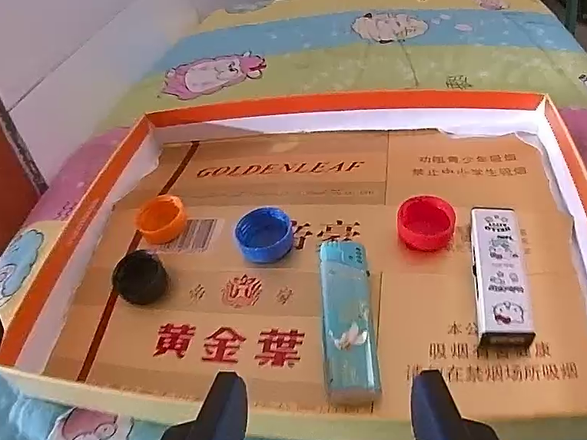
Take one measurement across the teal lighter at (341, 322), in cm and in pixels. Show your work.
Real size ≈ 2.2 cm
Edge pixels: (321, 323), (371, 321)
Size in pixels = √((371 − 321)² + (323 − 321)²) = 50 px
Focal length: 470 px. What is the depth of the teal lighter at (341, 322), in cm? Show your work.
Depth = focal length × real size / size in pixels = 470 × 2.2 / 50 = 20.7 cm
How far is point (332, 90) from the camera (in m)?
0.384
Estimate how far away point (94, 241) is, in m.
0.277
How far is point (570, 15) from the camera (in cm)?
104.9
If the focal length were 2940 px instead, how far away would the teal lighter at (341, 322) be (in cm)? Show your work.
Depth = focal length × real size / size in pixels = 2940 × 2.2 / 50 = 129.4 cm
